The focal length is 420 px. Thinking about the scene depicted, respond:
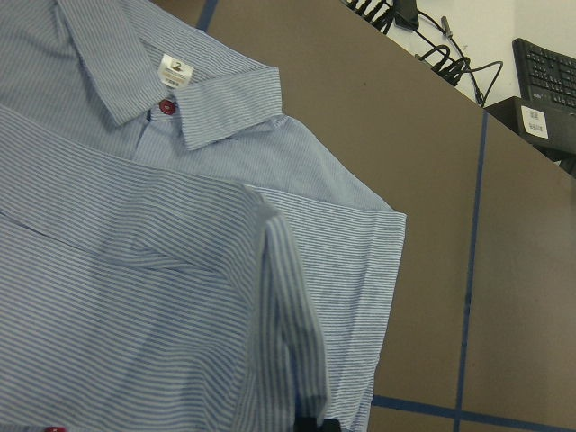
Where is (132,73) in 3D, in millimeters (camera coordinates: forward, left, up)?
(323, 120, 112)

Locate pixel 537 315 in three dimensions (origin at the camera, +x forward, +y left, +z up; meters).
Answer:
(0.588, -0.351, -0.137)

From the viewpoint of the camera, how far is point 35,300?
0.855 ft

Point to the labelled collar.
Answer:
(172, 73)

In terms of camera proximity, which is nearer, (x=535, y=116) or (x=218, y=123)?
(x=218, y=123)

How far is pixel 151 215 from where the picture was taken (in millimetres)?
308

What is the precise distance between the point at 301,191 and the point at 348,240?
0.070 metres

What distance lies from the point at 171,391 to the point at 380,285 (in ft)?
0.719

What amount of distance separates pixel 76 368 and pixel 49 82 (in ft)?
0.638

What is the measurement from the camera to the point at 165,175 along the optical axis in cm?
31.7

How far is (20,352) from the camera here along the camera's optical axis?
0.250m

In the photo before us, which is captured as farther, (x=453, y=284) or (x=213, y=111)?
(x=453, y=284)

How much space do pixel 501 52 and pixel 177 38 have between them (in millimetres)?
757

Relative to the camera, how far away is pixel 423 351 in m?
0.453

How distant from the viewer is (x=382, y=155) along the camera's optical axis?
464mm

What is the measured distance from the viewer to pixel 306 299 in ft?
0.556

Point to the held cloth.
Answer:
[297,361]

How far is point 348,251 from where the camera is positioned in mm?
411

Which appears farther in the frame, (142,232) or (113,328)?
(142,232)
